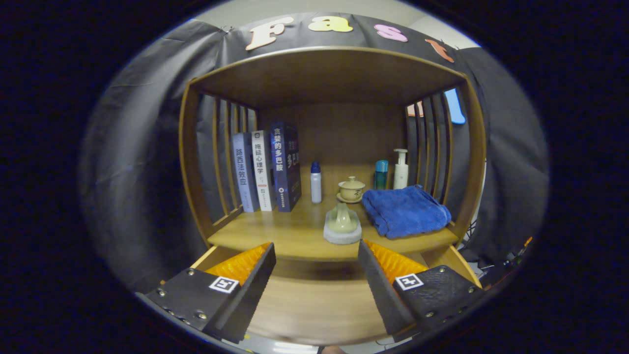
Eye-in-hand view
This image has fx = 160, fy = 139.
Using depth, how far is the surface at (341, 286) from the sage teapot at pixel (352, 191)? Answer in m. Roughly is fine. approximately 0.29 m
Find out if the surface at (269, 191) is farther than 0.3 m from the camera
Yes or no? yes
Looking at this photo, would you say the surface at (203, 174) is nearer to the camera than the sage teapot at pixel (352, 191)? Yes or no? no
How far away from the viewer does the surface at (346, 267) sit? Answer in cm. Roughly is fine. approximately 35 cm
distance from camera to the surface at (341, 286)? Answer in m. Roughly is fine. approximately 0.28 m
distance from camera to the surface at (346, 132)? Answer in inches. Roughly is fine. approximately 20 in
